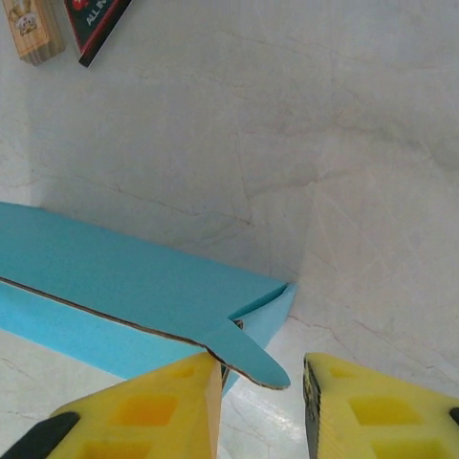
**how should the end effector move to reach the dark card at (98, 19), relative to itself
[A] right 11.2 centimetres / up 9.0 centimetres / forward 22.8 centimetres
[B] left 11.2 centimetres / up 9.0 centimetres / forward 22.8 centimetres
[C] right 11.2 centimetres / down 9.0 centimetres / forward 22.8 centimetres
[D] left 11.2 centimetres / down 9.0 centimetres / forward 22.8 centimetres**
B

